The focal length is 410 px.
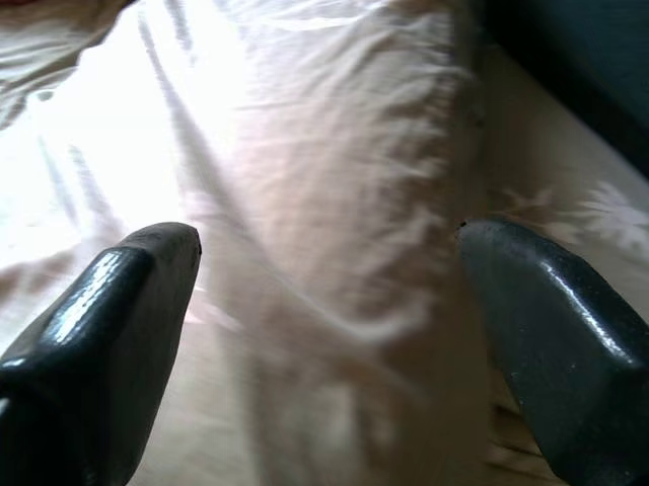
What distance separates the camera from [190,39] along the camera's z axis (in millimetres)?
344

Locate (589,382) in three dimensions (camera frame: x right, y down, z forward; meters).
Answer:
(0.040, 0.022, 0.061)

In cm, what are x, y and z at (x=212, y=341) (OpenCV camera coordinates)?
(-4.2, 3.9, 15.6)

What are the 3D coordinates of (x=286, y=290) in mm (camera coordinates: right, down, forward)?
(-15, 21, 165)

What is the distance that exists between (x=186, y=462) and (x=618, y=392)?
0.124m

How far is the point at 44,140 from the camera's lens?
0.956 feet

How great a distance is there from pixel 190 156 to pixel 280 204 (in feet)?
0.255

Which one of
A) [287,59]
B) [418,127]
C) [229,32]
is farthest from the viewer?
[229,32]

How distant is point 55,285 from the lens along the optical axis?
7.74 inches

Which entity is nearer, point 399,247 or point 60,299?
point 60,299

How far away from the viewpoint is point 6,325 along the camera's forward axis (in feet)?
0.617

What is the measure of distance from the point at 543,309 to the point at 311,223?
12.4 cm

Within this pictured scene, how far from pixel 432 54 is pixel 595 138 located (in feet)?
0.680

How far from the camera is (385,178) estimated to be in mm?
198

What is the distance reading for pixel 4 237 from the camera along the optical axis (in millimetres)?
230

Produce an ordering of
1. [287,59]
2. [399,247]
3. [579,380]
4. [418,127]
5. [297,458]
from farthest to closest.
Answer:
1. [287,59]
2. [418,127]
3. [399,247]
4. [297,458]
5. [579,380]

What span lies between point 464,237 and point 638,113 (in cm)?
32.3

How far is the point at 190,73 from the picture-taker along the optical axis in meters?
0.307

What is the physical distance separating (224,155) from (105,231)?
0.246 ft

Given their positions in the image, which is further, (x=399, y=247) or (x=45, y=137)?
(x=45, y=137)

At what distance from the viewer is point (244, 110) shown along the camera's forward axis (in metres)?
0.255

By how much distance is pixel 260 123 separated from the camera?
24.3 centimetres

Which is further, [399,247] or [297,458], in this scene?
[399,247]
